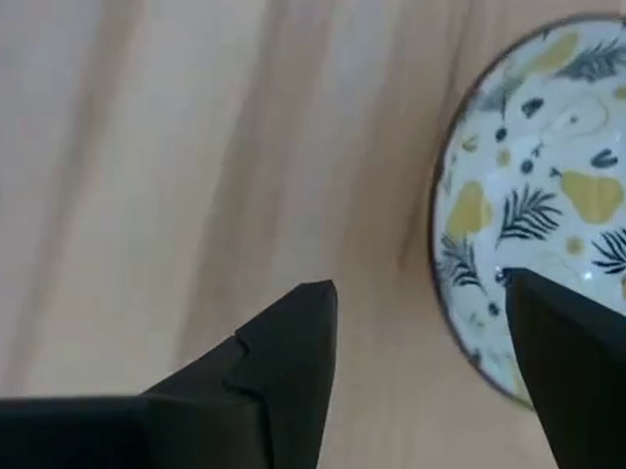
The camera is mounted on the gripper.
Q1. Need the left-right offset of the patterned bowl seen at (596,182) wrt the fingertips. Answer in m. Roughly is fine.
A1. right 0.08m

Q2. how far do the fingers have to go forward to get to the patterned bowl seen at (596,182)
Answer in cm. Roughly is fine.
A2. approximately 8cm

